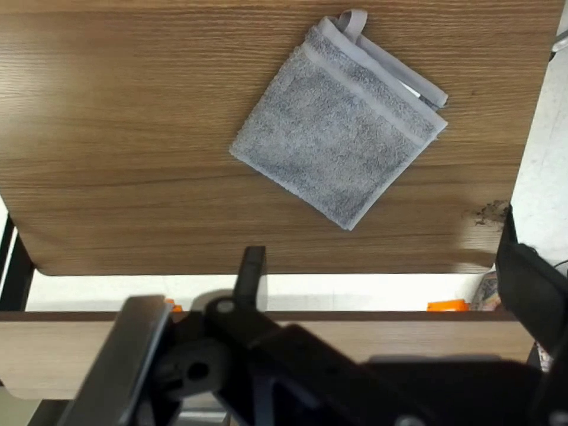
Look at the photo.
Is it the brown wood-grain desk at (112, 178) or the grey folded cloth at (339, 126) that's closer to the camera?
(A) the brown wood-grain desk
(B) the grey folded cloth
(B)
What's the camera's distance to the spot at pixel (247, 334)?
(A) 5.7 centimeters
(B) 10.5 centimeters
(B)
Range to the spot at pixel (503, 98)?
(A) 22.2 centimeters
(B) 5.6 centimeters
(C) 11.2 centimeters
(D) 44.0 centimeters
(D)
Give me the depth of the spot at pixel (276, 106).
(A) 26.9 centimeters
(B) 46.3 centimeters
(B)
